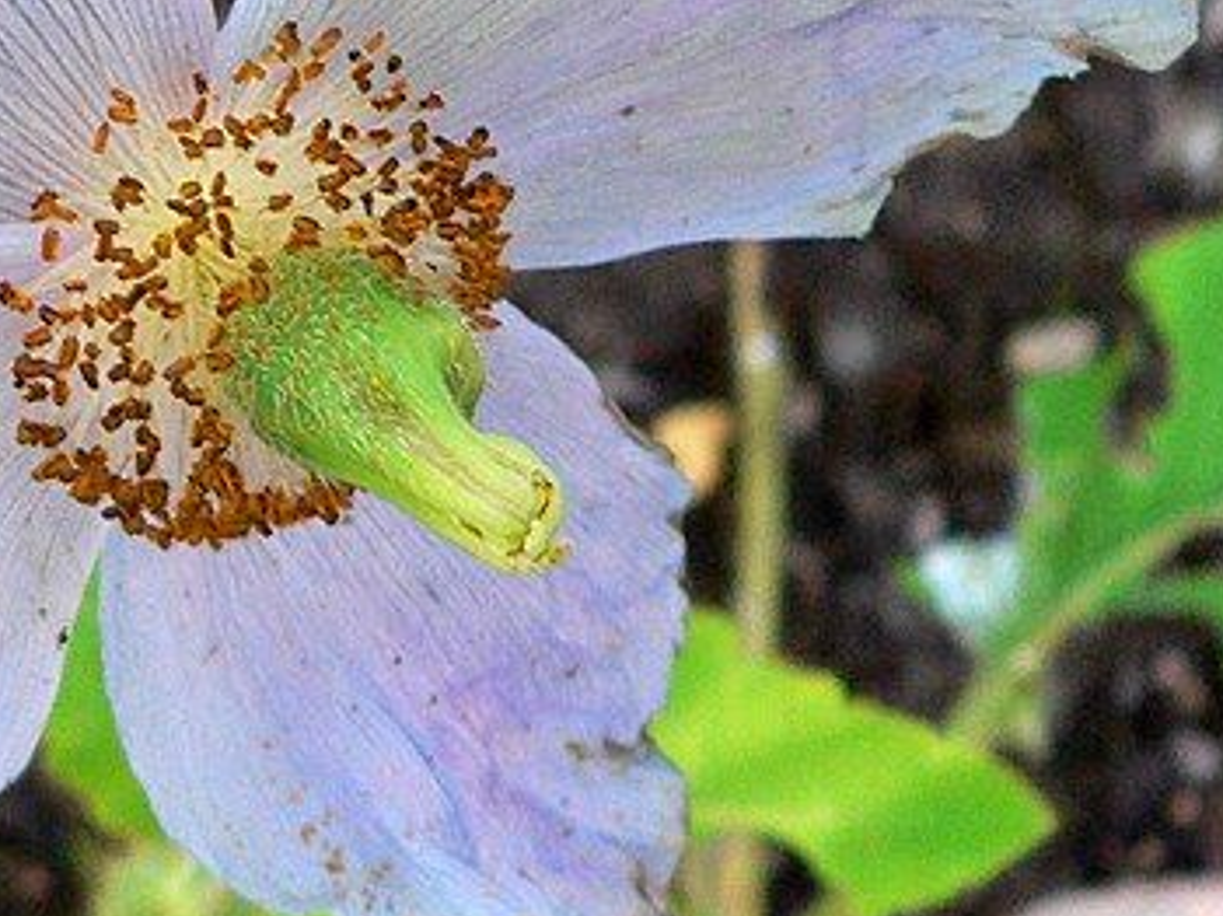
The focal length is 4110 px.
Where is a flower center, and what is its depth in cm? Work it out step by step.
Position in the image: (228, 260)
Opposite edges: (54, 477), (403, 71)
Span in the image = sqrt((403 - 54)^2 + (477 - 71)^2) = 535 px
Actual span: about 2.1 cm
Depth = focal length * actual span / span in the image = 4110 * 2.1 / 535 = 16.1 cm
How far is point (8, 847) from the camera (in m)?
0.242
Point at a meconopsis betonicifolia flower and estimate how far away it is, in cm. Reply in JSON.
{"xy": [193, 201], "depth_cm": 16.1}
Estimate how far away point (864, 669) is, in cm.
24.7
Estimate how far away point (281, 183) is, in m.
0.162
